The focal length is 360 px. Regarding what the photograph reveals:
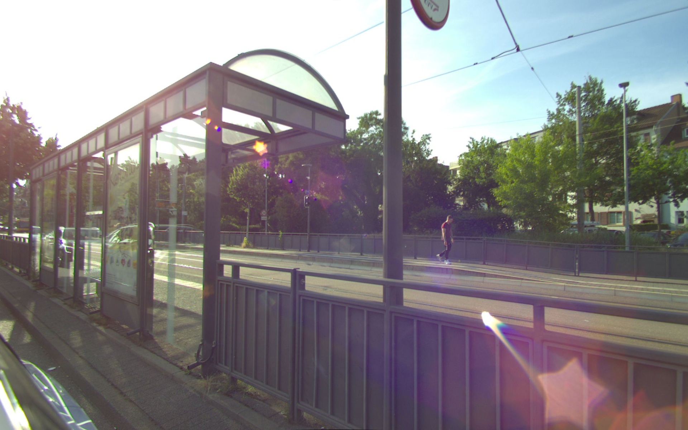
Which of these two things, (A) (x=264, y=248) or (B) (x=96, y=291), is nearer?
(B) (x=96, y=291)

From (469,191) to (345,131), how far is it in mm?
28645

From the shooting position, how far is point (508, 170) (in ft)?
78.1

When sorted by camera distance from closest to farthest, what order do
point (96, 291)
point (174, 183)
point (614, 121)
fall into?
point (174, 183), point (96, 291), point (614, 121)

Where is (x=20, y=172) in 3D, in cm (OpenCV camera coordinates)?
(-1230, -157, 1383)

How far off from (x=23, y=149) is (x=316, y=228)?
23.7 m

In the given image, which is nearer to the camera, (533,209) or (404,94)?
(404,94)

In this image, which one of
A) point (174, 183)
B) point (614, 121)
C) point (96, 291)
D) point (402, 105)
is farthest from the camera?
point (614, 121)

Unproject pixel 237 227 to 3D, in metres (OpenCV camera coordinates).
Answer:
(-12.21, 1.59, 43.04)

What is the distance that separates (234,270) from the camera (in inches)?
509

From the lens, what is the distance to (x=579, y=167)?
24.4 meters

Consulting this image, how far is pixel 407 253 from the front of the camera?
15.2 meters

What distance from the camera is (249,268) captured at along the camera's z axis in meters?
13.9

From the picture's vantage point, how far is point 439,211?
1071 inches

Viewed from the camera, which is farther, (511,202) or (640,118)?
(640,118)

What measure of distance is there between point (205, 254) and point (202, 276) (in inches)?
388

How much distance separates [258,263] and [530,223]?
54.5 feet

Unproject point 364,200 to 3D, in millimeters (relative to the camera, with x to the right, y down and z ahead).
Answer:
(2428, -1252, 34045)

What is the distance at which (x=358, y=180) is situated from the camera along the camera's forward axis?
2964cm

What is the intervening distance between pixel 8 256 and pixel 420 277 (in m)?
12.5

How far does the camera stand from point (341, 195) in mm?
31284

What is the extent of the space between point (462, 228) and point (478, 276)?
46.6 feet

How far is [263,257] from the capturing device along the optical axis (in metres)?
17.1
